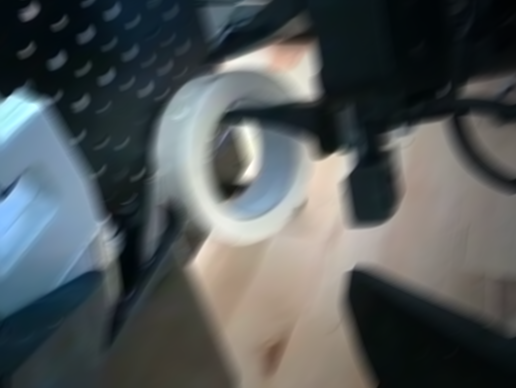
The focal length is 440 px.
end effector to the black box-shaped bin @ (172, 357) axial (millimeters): 47
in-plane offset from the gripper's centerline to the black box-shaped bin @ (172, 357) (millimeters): 19 left; 57 down
